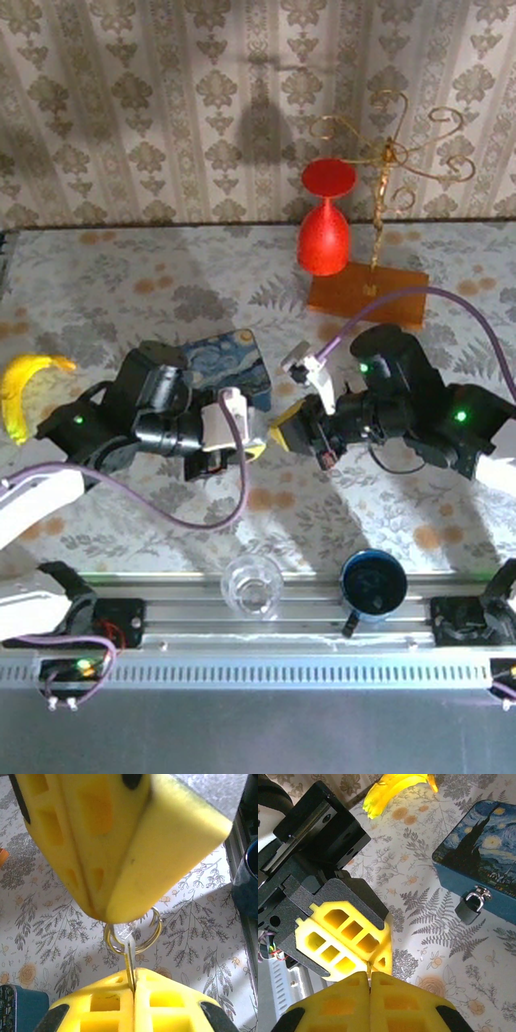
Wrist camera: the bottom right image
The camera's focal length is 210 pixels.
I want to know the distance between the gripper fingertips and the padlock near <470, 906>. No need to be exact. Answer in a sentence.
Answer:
The padlock near <470, 906> is located 254mm from the end effector's fingertips.
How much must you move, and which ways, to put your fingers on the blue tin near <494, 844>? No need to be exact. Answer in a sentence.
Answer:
The hand-frame displacement from the fingertips to the blue tin near <494, 844> is 170mm to the right, 26mm up and 212mm forward.
